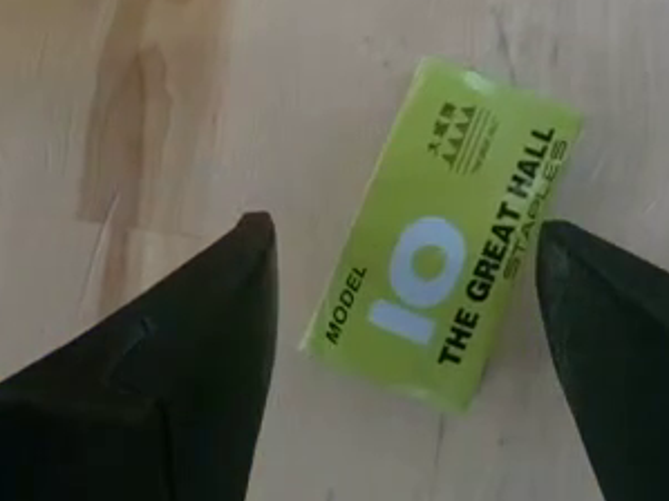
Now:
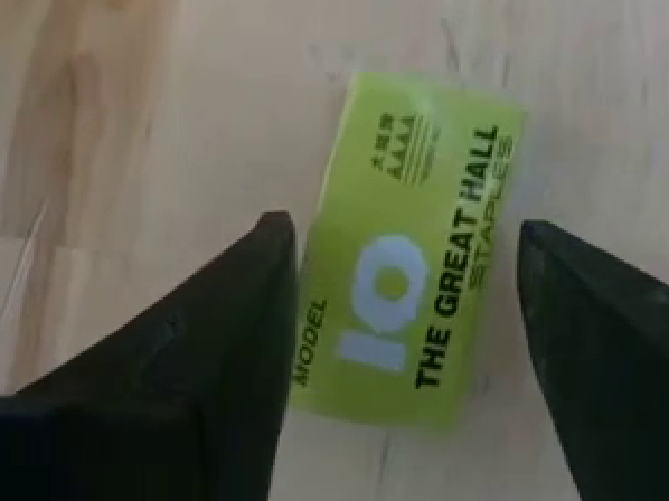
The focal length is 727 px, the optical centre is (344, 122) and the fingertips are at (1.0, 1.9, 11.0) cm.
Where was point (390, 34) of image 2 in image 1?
[441, 22]
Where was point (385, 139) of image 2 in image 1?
[444, 127]
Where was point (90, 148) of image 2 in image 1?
[159, 137]
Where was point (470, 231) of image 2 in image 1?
[513, 225]
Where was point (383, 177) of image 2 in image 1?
[437, 161]
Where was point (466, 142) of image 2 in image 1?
[522, 139]
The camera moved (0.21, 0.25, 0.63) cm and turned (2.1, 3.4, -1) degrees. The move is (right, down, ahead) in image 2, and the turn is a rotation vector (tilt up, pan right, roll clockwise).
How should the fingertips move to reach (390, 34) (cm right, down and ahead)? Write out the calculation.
In image 1: (441, 22)
Lens distortion: small
Corrected for the turn = (441, 22) rotated by (-2.1, -3.4, 1) degrees = (399, 51)
Parallax in y = 51 − 34 = 17 px
Pixels from centre = 51 − 122 = -71 px
Depth = (focal length × move down − pixels from centre × move ahead) ÷ parallax = (727 × 0.25 − (-71) × 0.63) ÷ 17 = (181.75 − (-44.73)) ÷ 17 = 226.48 ÷ 17 = 13.3 cm
Right of the camera = (x − centre x) × depth ÷ focal length = (390 − 344) × 13.3 ÷ 727 = 0.8 cm
Down from the camera = (y − centre y) × depth ÷ focal length = (34 − 122) × 13.3 ÷ 727 = -1.6 cm
Offset = (right, down, depth) − fingertips = (0.8, -1.6, 13.3) − (1.0, 1.9, 11.0) = (-0.2, -3.5, 2.3) cm
Would the fingertips close on that exact spot? no
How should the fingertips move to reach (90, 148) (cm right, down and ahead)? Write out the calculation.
In image 1: (159, 137)
Lens distortion: small
Corrected for the turn = (159, 137) rotated by (-2.1, -3.4, 1) degrees = (112, 161)
Parallax in x = 112 − 90 = 22 px
Pixels from centre = 112 − 344 = -232 px
Depth = (focal length × move right − pixels from centre × move ahead) ÷ parallax = (727 × 0.21 − (-232) × 0.63) ÷ 22 = (152.67 − (-146.16)) ÷ 22 = 298.83 ÷ 22 = 13.6 cm
Right of the camera = (x − centre x) × depth ÷ focal length = (90 − 344) × 13.6 ÷ 727 = -4.8 cm
Down from the camera = (y − centre y) × depth ÷ focal length = (148 − 122) × 13.6 ÷ 727 = 0.5 cm
Offset = (right, down, depth) − fingertips = (-4.8, 0.5, 13.6) − (1.0, 1.9, 11.0) = (-5.8, -1.4, 2.6) cm
Would the fingertips close on that exact spot? no
